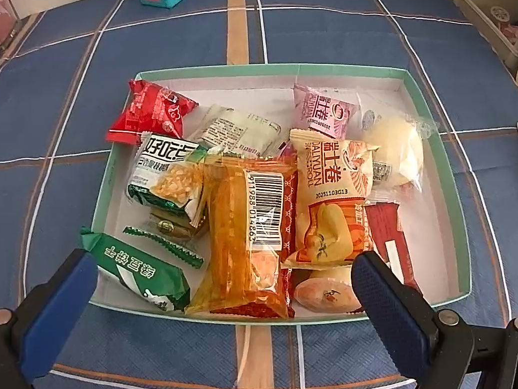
### Scanning the photo bottom row first and moving up, which gets encountered later, the green packet at column 161, row 283 or the red packet at column 156, row 110?
the red packet

### If someone who confuses left with right were asked to point at the object on the right here, which would they point at, the green packet at column 161, row 283 or the barcode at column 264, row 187?
the green packet

### Trimming the picture from its right side, which would disappear sooner: the green packet at column 161, row 283 or the pink packet at column 325, row 114?
the pink packet

### If your gaze crosses the photo side to side and lands on the barcode earlier than the red packet at column 156, row 110, which edge is it heading toward, right or left?
left

### Reading the objects left to right like words in a sentence, does the red packet at column 156, row 110 come before or after the pink packet at column 325, row 114?
before

